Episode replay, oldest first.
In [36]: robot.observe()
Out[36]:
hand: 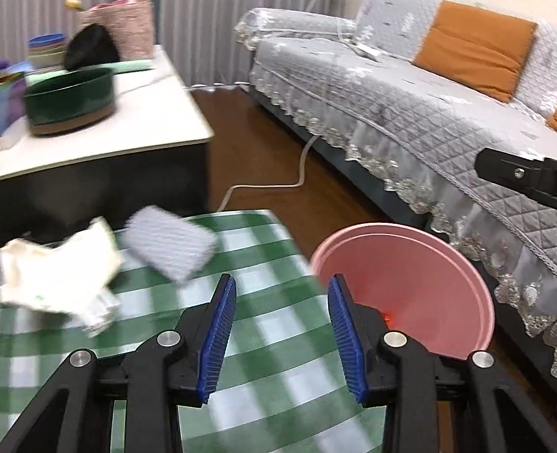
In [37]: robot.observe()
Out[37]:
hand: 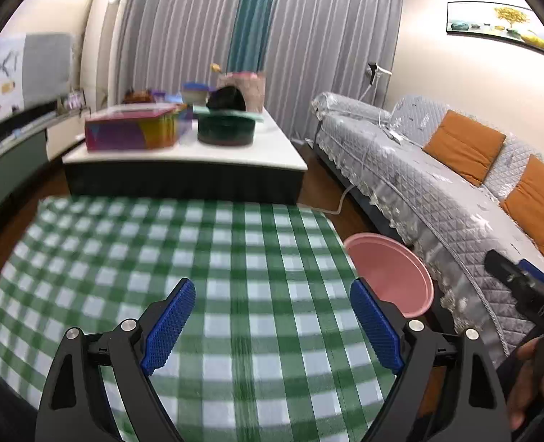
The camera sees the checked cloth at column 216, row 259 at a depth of 33.8 centimetres.
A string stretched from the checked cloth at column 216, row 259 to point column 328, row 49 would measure 232.2 centimetres.
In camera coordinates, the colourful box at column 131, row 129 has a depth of 36.9 centimetres.
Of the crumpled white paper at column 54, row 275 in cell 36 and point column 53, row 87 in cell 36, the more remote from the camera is point column 53, row 87 in cell 36.
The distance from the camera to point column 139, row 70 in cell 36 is 58.6 centimetres.
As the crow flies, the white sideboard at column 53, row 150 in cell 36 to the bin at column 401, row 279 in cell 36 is 51.9 centimetres.
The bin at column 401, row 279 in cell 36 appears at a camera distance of 46.0 centimetres.
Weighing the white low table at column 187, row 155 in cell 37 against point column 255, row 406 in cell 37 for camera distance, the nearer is point column 255, row 406 in cell 37.
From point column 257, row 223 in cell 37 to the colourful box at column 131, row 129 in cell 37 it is 33.8 centimetres.
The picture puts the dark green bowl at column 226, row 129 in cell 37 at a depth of 45.5 centimetres.
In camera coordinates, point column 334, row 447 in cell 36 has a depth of 16.7 centimetres.
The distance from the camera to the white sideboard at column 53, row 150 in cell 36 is 25.5 centimetres.
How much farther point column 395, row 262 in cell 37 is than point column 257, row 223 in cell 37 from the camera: 9.0 centimetres.
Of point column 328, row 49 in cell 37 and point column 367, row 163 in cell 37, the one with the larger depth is point column 328, row 49 in cell 37.
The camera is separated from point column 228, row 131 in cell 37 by 46.0 centimetres.
